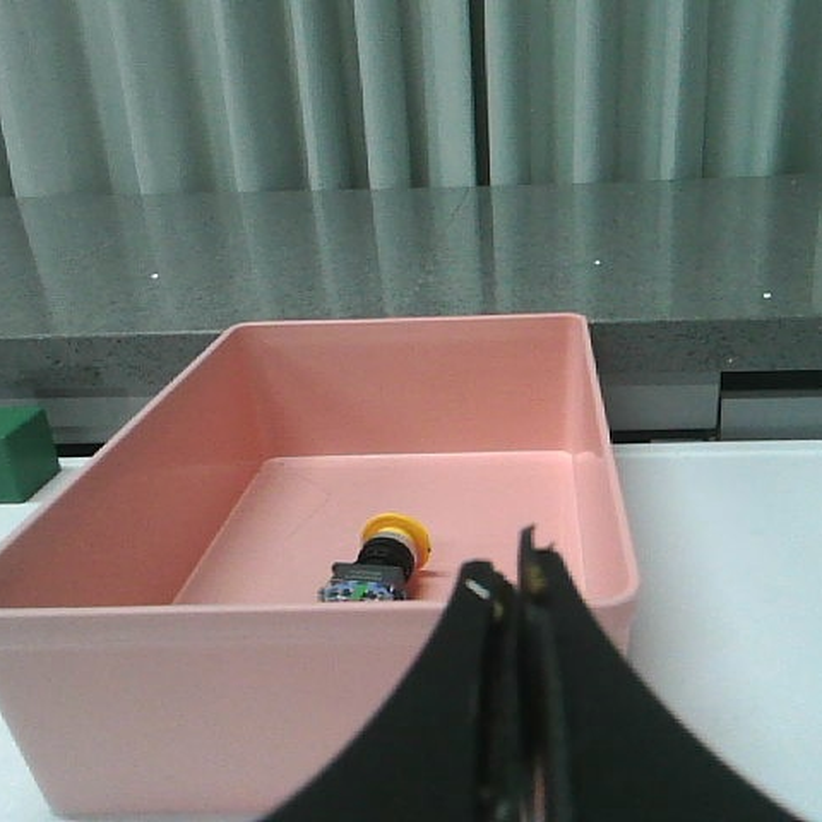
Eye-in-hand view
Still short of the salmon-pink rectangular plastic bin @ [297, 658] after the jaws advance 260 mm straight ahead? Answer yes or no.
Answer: No
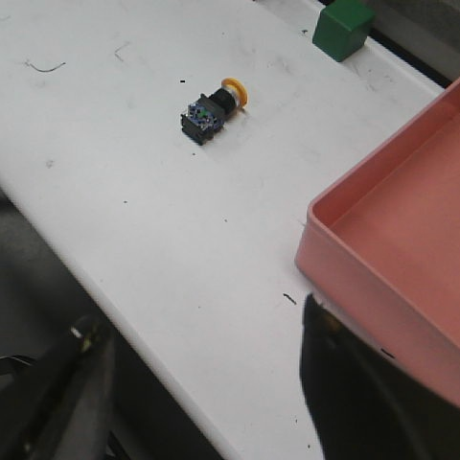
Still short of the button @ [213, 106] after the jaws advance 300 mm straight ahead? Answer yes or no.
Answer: Yes
